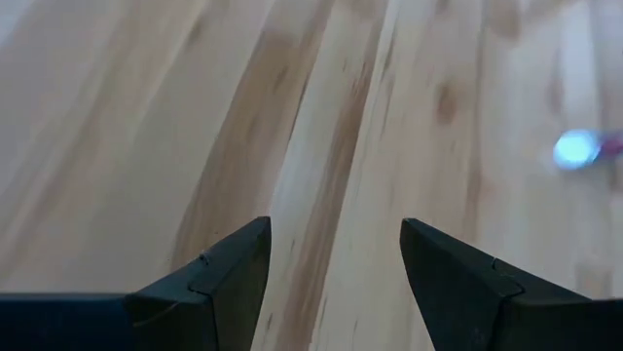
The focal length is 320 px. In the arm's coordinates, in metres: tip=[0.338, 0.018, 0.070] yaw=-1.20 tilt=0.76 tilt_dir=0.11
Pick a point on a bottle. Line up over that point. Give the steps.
Bottle: at (576, 147)
Spot straight below the gripper: (299, 261)
Error right in the picture ≈ 0.215 m
Error up in the picture ≈ 0.088 m
Picture right, in the arm's axes = (cos(yaw), sin(yaw)) = (cos(-1.20), sin(-1.20)) = (0.362, -0.932)
Picture up, in the arm's axes = (-sin(yaw), cos(yaw)) = (0.932, 0.362)
Move = error right × picture right + error up × picture up = 0.215 × (0.362, -0.932) + 0.088 × (0.932, 0.362) = (0.160, -0.169) m
Goal = tip + move = (0.338, 0.018) + (0.160, -0.169) = (0.498, -0.151) m
Length of the move = √(0.160² + (-0.169)²) = 0.233 m
Lined up before moving (within 0.02 m)? 0.233 ≥ 0.02, so no
